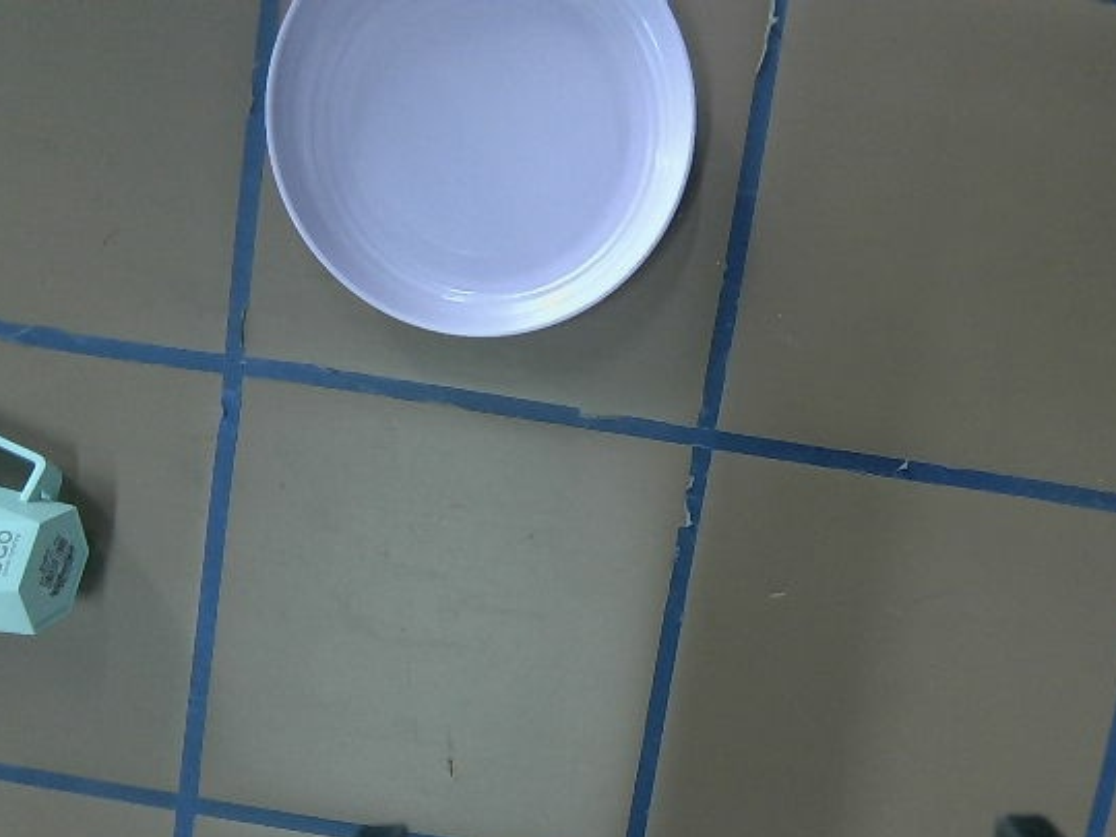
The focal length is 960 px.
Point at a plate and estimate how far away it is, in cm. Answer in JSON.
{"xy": [480, 156], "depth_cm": 46.7}
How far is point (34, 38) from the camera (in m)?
0.469
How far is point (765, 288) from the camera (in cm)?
47.5
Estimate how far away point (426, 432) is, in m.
0.489
